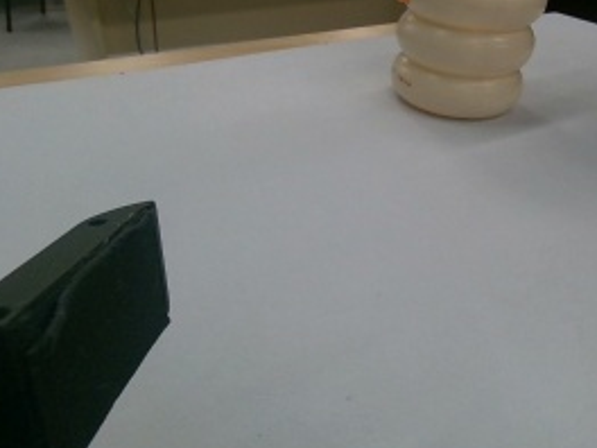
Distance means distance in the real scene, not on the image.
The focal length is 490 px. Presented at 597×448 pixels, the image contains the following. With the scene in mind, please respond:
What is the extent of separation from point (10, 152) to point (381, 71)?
0.295 m

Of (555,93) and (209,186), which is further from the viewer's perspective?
(555,93)

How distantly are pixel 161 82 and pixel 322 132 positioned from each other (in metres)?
0.152

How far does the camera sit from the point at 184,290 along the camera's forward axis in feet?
0.713

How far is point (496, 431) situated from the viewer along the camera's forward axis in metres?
0.162

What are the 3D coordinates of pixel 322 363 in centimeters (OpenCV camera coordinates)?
(0.9, 5.2, 18.7)

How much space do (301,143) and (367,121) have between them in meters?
0.061

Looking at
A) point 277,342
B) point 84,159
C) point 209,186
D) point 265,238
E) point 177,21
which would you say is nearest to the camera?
point 277,342

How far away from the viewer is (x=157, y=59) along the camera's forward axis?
49.0 centimetres

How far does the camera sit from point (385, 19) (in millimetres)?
1724

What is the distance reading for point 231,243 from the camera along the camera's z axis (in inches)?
9.57

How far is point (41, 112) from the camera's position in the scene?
1.170 ft

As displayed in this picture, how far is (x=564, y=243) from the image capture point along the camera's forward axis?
0.243m

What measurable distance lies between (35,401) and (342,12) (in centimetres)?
177.7

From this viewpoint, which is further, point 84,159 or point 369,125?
point 369,125

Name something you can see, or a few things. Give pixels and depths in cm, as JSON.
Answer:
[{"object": "cup", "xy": [464, 41], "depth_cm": 32.1}]

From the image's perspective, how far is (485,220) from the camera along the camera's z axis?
0.847 feet

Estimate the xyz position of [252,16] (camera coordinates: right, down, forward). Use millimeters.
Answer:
(-144, -662, 1577)
